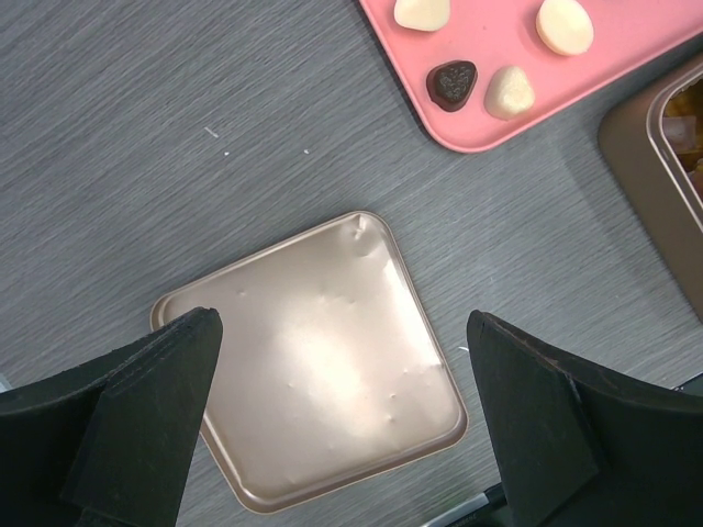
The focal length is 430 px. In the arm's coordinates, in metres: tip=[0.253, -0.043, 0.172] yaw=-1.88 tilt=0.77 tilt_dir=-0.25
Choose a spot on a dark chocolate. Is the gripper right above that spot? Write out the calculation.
Dark chocolate: at (453, 79)
Where the gripper would land: (358, 267)
Offset right in the image: about 0.060 m
Offset up in the image: about 0.122 m
Image right, in the arm's axes = (cos(yaw), sin(yaw)) = (cos(-1.88), sin(-1.88)) = (-0.304, -0.953)
Image up, in the arm's axes = (-sin(yaw), cos(yaw)) = (0.953, -0.304)
Move = offset right * image right + offset up * image up = 0.060 * (-0.304, -0.953) + 0.122 * (0.953, -0.304) = (0.098, -0.094) m
Target = tip + move = (0.253, -0.043) + (0.098, -0.094) = (0.351, -0.137) m
Length of the move = sqrt(0.098^2 + (-0.094)^2) = 0.136 m
Lined up (within 0.02 m)? 0.136 >= 0.02, so no
